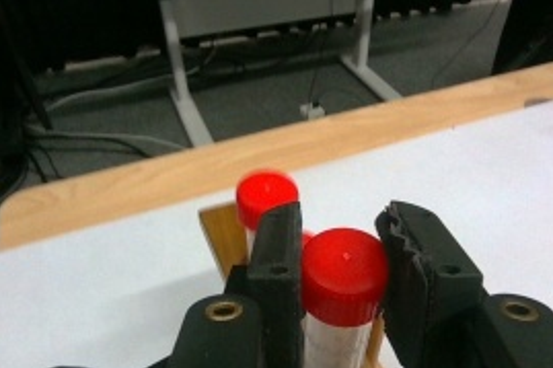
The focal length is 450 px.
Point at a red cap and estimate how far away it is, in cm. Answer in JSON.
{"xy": [342, 253], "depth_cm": 9.8}
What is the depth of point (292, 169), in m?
0.41
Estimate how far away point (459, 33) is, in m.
2.23
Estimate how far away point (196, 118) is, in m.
1.58
